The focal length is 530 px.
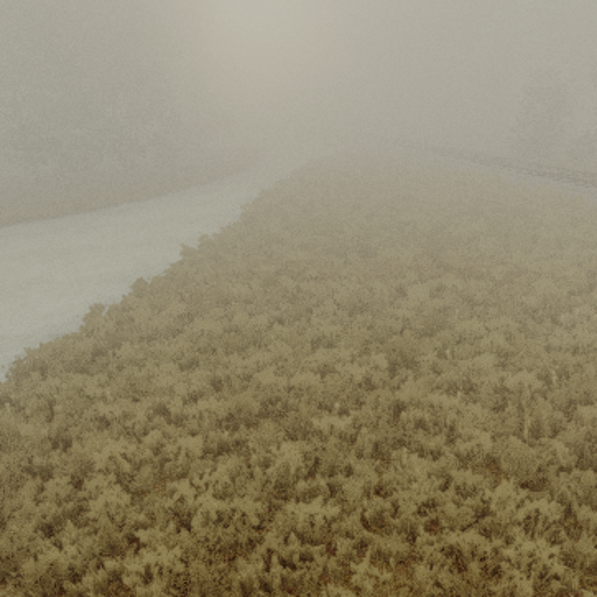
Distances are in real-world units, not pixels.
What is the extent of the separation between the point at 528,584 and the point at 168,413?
6.73m

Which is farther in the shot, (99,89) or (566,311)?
(99,89)

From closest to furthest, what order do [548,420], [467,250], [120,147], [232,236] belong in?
1. [548,420]
2. [467,250]
3. [232,236]
4. [120,147]

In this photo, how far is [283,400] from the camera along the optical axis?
30.8ft

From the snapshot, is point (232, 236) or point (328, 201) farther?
point (328, 201)

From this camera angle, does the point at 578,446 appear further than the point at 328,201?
No

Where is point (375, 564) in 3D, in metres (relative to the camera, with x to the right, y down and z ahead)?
(0.93, 3.22, 6.01)

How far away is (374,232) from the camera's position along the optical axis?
2080 centimetres

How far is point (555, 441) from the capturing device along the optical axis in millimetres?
7248

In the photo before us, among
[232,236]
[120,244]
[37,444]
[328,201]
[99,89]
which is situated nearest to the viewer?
[37,444]

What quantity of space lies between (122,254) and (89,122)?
23713 mm

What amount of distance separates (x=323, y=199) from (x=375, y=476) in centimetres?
2251

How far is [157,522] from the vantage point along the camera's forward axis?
6715mm

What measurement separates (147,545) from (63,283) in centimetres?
1549

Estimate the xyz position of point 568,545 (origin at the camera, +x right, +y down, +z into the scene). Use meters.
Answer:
(3.10, 2.84, 5.63)

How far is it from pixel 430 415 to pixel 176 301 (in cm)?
830

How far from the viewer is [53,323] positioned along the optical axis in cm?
1574

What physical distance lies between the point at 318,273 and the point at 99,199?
2370 centimetres

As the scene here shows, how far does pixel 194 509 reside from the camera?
6.76 m

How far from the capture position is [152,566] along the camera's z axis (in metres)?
5.81
